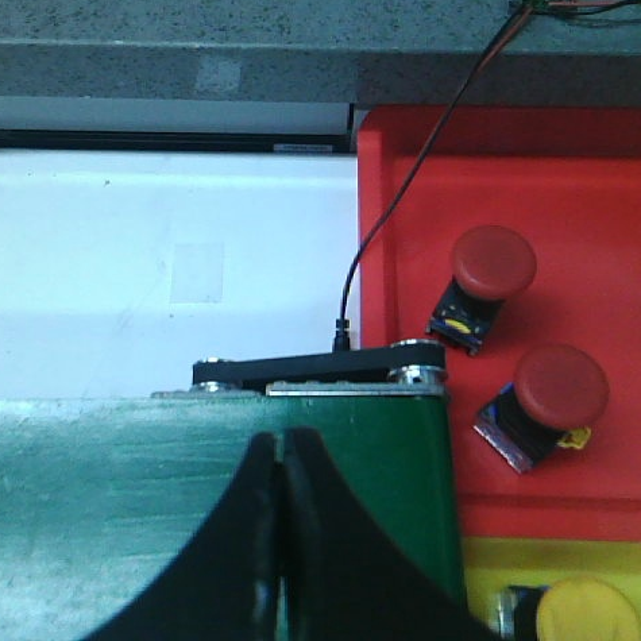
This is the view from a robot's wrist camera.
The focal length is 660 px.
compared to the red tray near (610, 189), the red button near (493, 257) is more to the left in this shot.
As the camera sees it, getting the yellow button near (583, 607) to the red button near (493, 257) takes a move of 0.01 m left, 0.13 m up and 0.06 m forward.
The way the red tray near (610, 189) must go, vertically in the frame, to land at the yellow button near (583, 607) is down.
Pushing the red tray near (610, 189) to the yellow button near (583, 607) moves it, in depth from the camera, closer
